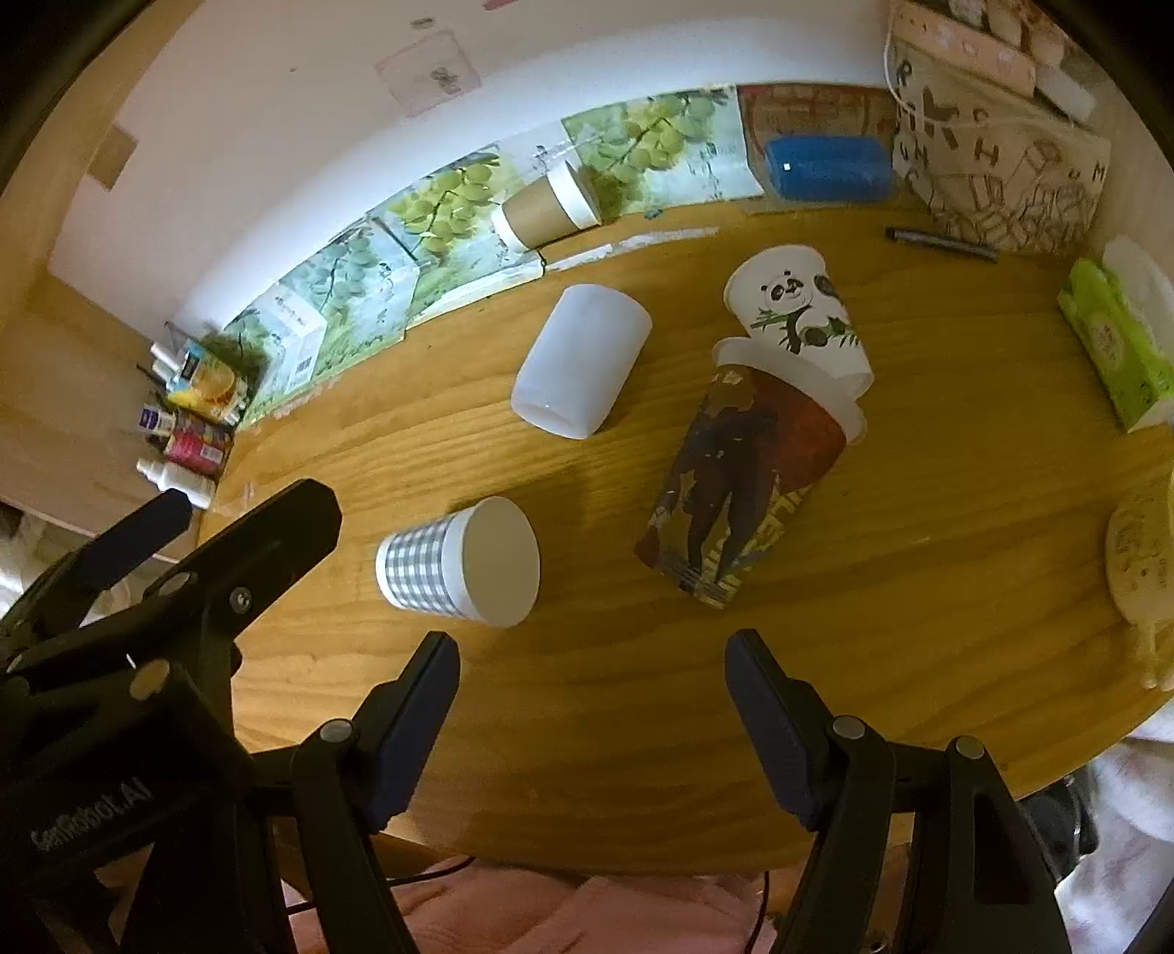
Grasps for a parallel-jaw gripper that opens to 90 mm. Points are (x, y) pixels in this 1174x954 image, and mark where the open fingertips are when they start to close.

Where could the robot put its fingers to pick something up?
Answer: [[440, 635], [451, 508]]

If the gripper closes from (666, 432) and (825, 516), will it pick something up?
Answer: Yes

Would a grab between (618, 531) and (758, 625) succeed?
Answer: No

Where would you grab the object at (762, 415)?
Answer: [[663, 445], [814, 527]]

